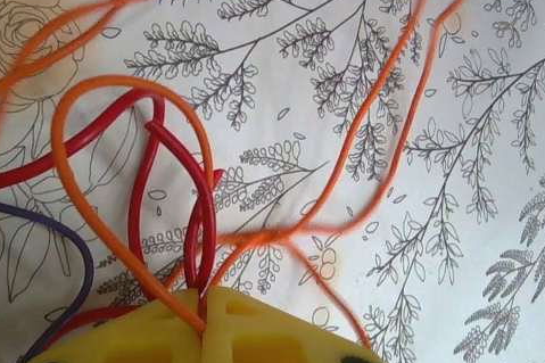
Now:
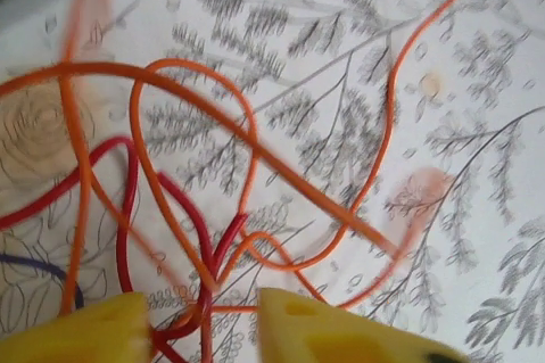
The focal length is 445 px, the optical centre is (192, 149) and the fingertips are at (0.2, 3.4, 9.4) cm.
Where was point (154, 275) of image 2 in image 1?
[153, 217]
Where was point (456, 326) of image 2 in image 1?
[474, 277]
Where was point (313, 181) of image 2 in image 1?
[328, 118]
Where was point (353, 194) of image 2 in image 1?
[370, 133]
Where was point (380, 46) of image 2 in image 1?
out of view
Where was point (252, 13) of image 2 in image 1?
out of view
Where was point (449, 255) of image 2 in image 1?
[469, 203]
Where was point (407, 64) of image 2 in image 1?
out of view
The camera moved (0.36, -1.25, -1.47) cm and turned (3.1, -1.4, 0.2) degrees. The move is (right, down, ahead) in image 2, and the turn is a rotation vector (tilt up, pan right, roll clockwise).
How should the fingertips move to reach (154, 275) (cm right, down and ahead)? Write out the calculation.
Match in image 1: (153, 217)
Lens distortion: small
With the camera's turn undone = (153, 217) rotated by (-3.1, 1.4, -0.2) degrees = (164, 242)
Shift in y = 242 - 275 = -33 px
Pixels from centre = 242 - 149 = 93 px
Depth = (focal length × move down - pixels from centre × move ahead) / shift = (445 × (-1.25) - 93 × (-1.47)) / (-33) = (-556.25 - (-136.71)) / (-33) = -419.54 / (-33) = 12.7 cm
Right of the camera = (x - centre x) × depth / focal length = (154 - 192) × 12.7 / 445 = -1.1 cm
Down from the camera = (y - centre y) × depth / focal length = (275 - 149) × 12.7 / 445 = 3.6 cm
Offset = (right, down, depth) - fingertips = (-1.1, 3.6, 12.7) - (0.2, 3.4, 9.4) = (-1.3, 0.2, 3.3) cm
Between the fingers? no
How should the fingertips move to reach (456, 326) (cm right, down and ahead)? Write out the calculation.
Match in image 1: (474, 277)
Lens distortion: small
With the camera's turn undone = (474, 277) rotated by (-3.1, 1.4, -0.2) degrees = (495, 305)
Shift in x = 495 - 456 = 39 px
Pixels from centre = 495 - 192 = 303 px
Depth = (focal length × move right - pixels from centre × move ahead) / shift = (445 × 0.36 - 303 × (-1.47)) / 39 = (160.2 - (-445.41)) / 39 = 605.61 / 39 = 15.5 cm
Right of the camera = (x - centre x) × depth / focal length = (456 - 192) × 15.5 / 445 = 9.2 cm
Down from the camera = (y - centre y) × depth / focal length = (326 - 149) × 15.5 / 445 = 6.2 cm
Offset = (right, down, depth) - fingertips = (9.2, 6.2, 15.5) - (0.2, 3.4, 9.4) = (9.0, 2.8, 6.1) cm
Between the fingers? no
